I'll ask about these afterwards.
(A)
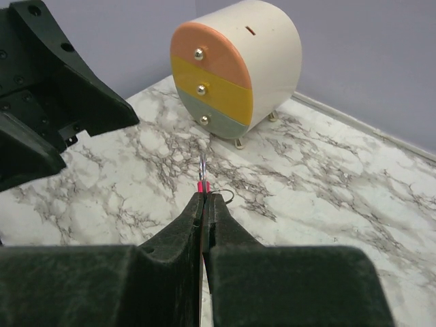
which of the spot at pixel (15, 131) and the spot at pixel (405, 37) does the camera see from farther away The spot at pixel (405, 37) lies farther out.
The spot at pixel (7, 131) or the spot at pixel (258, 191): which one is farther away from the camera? The spot at pixel (258, 191) sits farther back.
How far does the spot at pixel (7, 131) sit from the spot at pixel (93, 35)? Somewhere around 64.5 cm.
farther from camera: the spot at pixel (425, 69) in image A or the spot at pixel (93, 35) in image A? That would be the spot at pixel (93, 35) in image A.
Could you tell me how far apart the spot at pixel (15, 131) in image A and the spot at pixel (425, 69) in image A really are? That's roughly 64.3 cm.
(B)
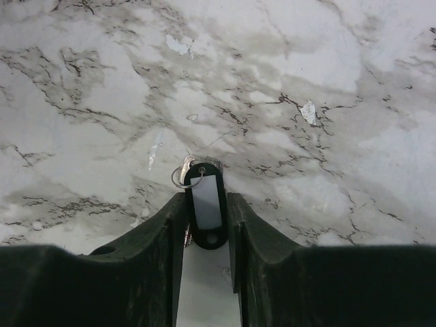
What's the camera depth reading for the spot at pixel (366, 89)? That's 15.1 cm.
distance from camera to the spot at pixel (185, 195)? Roughly 15.0 cm.
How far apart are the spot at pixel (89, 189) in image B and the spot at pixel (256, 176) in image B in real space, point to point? 9.8 cm or so.
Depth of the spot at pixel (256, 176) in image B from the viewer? Roughly 15.3 cm.
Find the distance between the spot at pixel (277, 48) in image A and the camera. It's 48.6 cm away.
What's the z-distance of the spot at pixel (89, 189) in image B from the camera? Roughly 15.8 cm.
